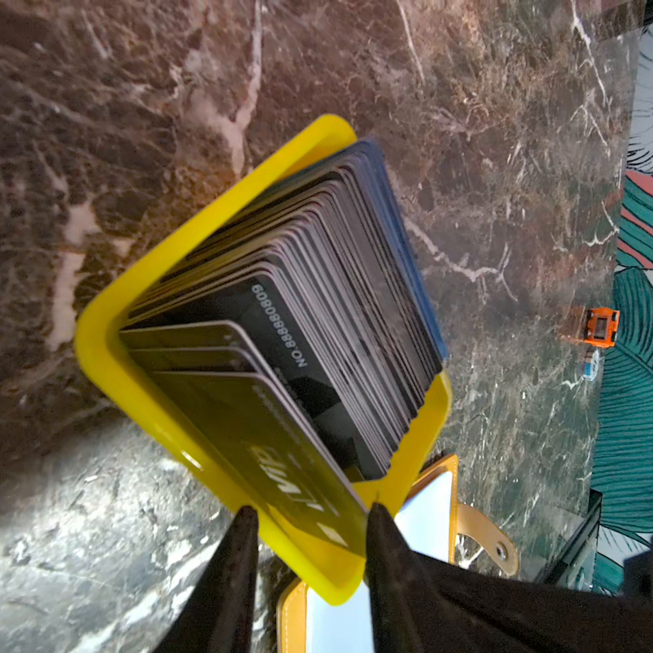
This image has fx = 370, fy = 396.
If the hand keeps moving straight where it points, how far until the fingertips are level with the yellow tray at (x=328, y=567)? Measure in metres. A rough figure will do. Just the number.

0.02

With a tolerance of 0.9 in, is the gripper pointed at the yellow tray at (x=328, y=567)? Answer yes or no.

No

